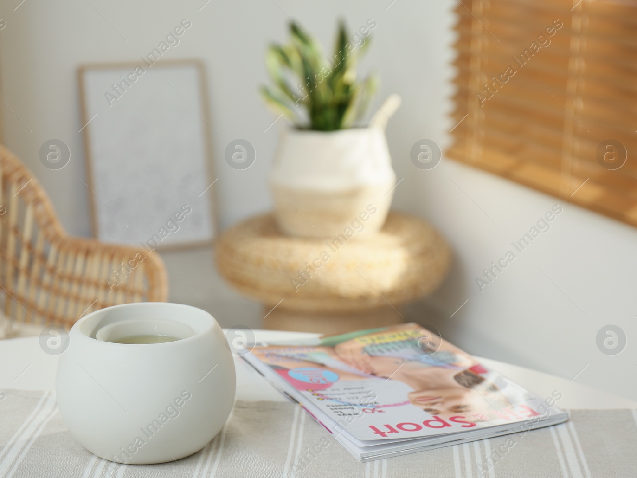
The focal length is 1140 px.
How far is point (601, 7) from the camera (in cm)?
178.3
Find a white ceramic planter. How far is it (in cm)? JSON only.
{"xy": [146, 386], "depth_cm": 102.3}
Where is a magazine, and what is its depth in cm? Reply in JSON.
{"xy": [399, 390], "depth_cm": 114.1}
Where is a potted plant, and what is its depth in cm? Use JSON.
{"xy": [328, 138], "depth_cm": 203.7}
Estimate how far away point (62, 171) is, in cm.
236.5
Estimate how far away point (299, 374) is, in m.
1.165
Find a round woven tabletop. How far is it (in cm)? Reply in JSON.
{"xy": [335, 265], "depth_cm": 198.0}
